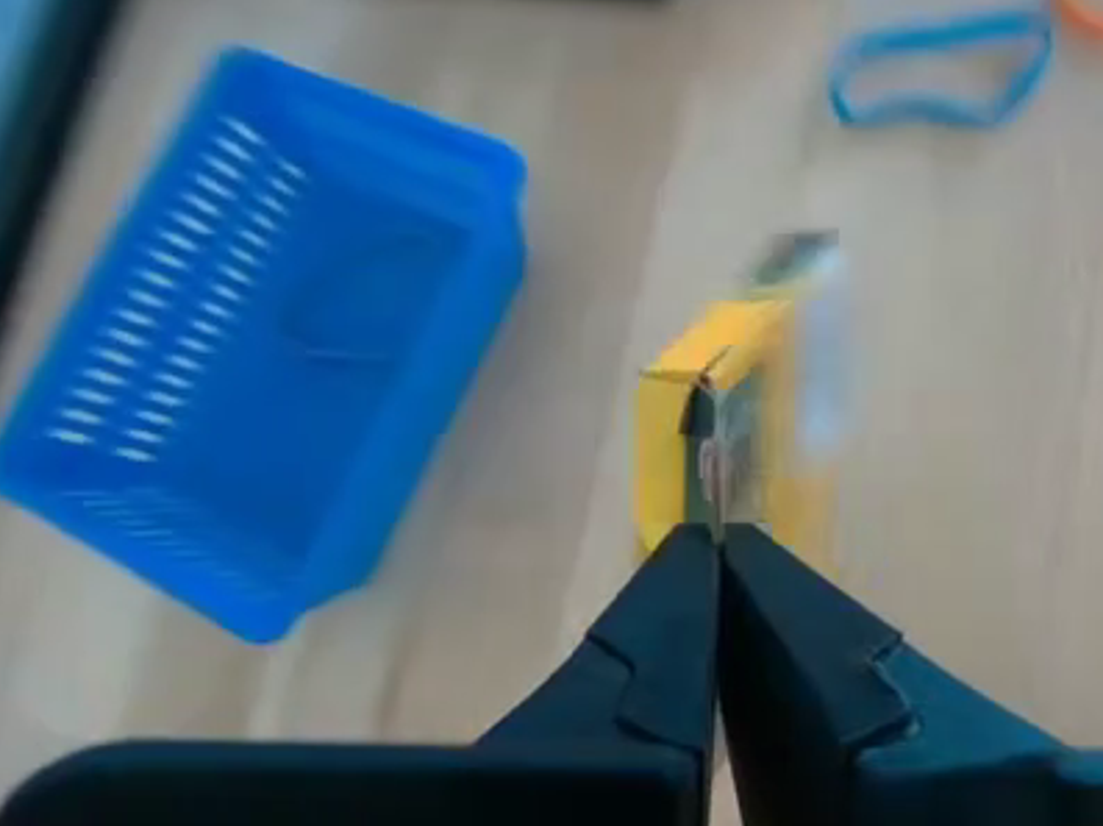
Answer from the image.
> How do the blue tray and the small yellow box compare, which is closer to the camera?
The small yellow box.
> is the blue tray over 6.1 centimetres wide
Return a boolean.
True
